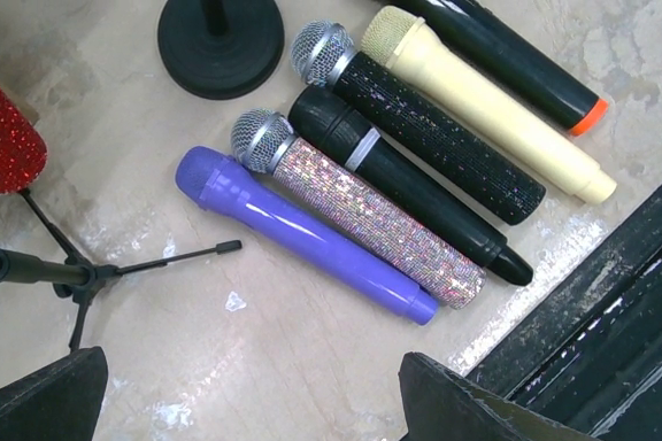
**Relative to the gripper, is the tripod stand seen at (78, 278) on the left?
A) Yes
B) No**
A

**What's the straight-line gap from fingertip to the purple microphone seen at (214, 180)?
A) 14 cm
B) 26 cm**
B

**Give the depth of the round-based stand seen at (221, 37) relative to the camera.
A) 25 cm
B) 71 cm
C) 15 cm
D) 42 cm**
D

**Would the hand remain short of the tripod stand seen at (78, 278) following a 13 cm forward move along its axis?
A) Yes
B) No**
A

**Does reaching the round-based stand seen at (221, 37) mean moving the hand left or right?
A) left
B) right**
A

